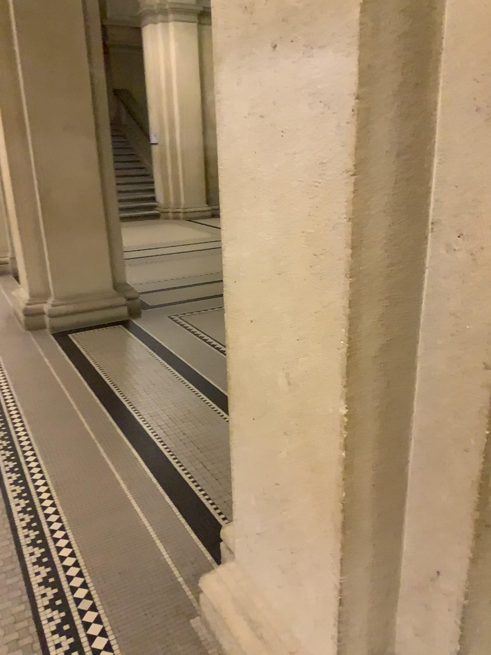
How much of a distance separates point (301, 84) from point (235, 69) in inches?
10.4

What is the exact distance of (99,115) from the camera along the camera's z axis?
4680 millimetres

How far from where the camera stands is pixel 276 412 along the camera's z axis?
1.32 m

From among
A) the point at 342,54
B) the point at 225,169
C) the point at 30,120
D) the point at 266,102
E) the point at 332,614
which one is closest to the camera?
the point at 342,54

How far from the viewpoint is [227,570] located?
177cm

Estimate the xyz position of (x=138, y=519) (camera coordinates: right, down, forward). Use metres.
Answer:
(-0.47, 0.87, 2.38)

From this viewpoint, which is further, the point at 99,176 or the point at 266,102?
the point at 99,176

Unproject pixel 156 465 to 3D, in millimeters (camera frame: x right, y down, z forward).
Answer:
(-453, 745, 2787)

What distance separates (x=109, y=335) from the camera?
185 inches

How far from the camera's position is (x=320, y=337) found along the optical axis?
3.65 ft

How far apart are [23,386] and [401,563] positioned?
3.09 meters

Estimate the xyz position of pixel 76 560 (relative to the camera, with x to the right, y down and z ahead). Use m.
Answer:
(-0.67, 0.95, 2.16)

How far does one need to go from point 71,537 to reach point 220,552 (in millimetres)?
641

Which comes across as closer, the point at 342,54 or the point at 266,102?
the point at 342,54

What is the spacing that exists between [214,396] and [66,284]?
2161 mm

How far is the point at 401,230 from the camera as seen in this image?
3.40ft

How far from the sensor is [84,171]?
4.74 m

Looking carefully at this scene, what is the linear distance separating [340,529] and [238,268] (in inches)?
26.0

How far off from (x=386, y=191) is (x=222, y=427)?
7.82ft

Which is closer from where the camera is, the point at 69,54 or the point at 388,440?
the point at 388,440

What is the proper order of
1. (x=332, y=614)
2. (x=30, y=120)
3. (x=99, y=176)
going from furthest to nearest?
1. (x=99, y=176)
2. (x=30, y=120)
3. (x=332, y=614)

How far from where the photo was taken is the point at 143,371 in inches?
156

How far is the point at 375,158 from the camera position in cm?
96
